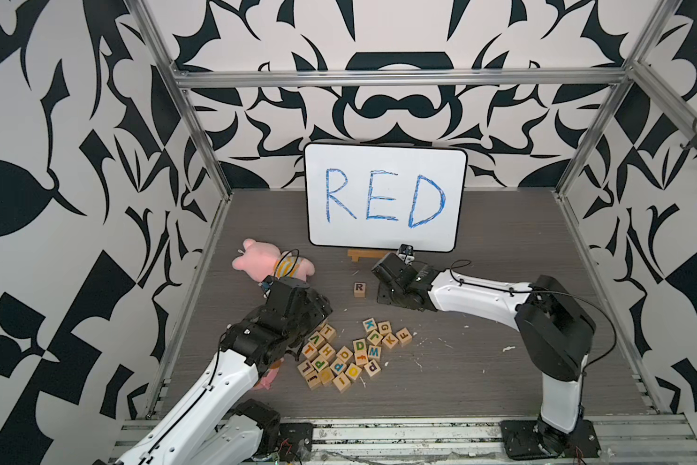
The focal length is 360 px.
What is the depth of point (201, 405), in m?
0.469
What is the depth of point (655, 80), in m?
0.848
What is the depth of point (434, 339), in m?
0.902
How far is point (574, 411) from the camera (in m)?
0.609
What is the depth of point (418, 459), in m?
0.739
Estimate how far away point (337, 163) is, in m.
0.906
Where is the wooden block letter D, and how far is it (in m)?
(360, 346), 0.862 m
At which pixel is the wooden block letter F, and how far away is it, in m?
(404, 335), 0.878 m
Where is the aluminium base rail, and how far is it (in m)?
(478, 444), 0.764 m
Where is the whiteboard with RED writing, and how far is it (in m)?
(359, 196), 0.955 m
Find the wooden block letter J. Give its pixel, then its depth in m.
(374, 338), 0.876 m
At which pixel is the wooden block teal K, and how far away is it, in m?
(369, 324), 0.899 m
